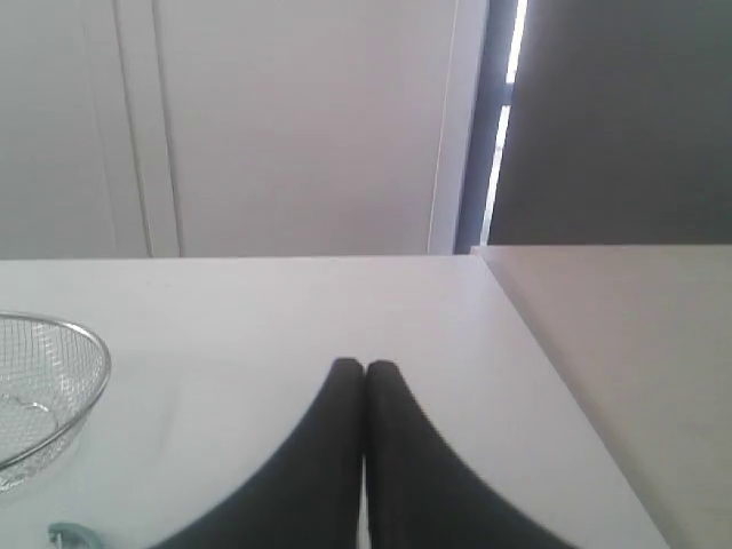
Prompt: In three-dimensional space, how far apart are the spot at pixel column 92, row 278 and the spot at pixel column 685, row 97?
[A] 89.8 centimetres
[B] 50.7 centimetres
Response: A

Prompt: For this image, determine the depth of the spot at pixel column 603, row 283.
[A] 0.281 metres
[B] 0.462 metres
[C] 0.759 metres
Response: C

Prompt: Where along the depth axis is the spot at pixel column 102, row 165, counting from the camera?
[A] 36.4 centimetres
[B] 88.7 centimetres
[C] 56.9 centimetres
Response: B

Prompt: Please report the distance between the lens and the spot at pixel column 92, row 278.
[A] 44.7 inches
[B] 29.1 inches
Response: B

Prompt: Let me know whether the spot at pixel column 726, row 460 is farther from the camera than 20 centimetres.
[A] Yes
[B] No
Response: A

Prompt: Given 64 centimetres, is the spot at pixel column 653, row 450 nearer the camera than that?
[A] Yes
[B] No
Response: A

